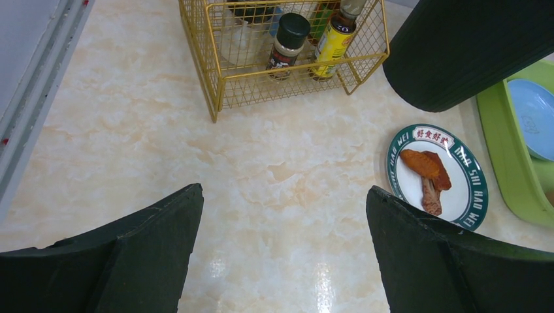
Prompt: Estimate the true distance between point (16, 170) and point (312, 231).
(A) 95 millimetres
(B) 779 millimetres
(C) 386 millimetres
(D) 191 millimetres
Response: C

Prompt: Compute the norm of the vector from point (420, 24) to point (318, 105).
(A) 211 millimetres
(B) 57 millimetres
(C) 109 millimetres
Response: A

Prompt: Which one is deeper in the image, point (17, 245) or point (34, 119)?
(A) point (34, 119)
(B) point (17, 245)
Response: A

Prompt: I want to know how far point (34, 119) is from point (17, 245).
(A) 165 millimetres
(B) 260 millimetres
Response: A

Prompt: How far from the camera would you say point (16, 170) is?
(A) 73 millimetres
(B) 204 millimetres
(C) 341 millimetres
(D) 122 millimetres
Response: C

